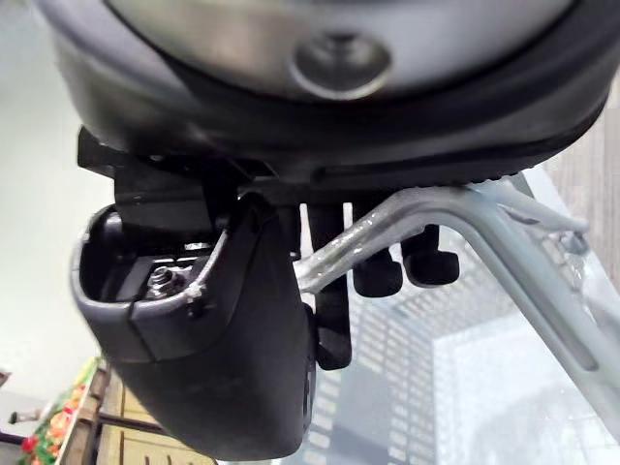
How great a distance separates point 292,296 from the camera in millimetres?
79

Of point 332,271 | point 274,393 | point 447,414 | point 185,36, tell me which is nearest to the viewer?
point 185,36

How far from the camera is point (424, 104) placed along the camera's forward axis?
4.9 centimetres

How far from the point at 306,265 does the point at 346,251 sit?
1.6 centimetres

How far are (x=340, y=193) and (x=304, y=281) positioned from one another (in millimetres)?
34

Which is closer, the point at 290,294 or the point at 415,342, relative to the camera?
the point at 290,294

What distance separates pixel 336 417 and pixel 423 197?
0.287 m

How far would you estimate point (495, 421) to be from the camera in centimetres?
29.5

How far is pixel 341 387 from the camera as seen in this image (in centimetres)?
30.6

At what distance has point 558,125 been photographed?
0.177ft

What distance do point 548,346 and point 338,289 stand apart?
0.219 ft

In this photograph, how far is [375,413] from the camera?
307 millimetres

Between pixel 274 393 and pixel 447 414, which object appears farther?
pixel 447 414

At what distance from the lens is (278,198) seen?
3.41 inches

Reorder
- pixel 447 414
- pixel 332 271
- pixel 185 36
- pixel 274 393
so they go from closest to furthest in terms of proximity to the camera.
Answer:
1. pixel 185 36
2. pixel 274 393
3. pixel 332 271
4. pixel 447 414

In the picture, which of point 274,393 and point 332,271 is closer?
point 274,393

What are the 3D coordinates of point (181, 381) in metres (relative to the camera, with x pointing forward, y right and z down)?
(0.054, -0.025, 0.027)

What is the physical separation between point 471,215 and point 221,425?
76mm

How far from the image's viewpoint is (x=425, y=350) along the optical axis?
35.5 centimetres

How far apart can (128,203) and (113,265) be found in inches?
0.52

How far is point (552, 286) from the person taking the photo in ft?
0.237

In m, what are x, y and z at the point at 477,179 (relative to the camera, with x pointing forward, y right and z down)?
(0.068, 0.038, -0.013)

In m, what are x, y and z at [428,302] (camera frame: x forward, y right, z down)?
(0.370, 0.142, 0.082)
